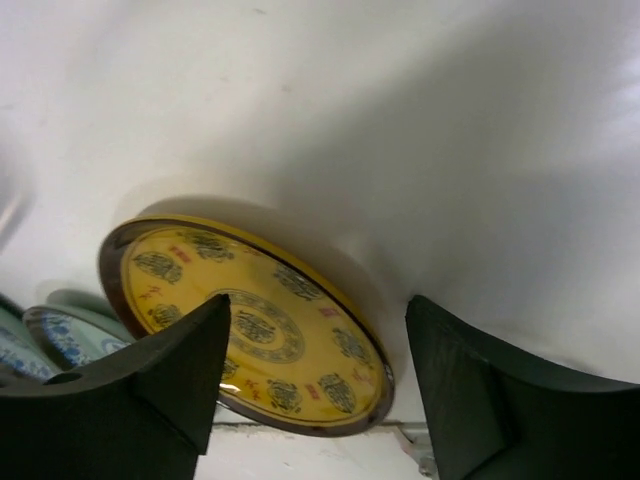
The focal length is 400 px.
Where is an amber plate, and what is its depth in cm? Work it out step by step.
Position in the image: (307, 370)
Edge pixels: (124, 225), (378, 422)
Size in the image = sqrt((378 - 124)**2 + (422 - 225)**2) = 321 px
True size ~ 14.4 cm
Depth = focal length * true size / size in the image = 400 * 14.4 / 321 = 17.9 cm
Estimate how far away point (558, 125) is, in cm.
8.8
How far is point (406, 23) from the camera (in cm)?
8.6
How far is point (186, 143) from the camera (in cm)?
13.2
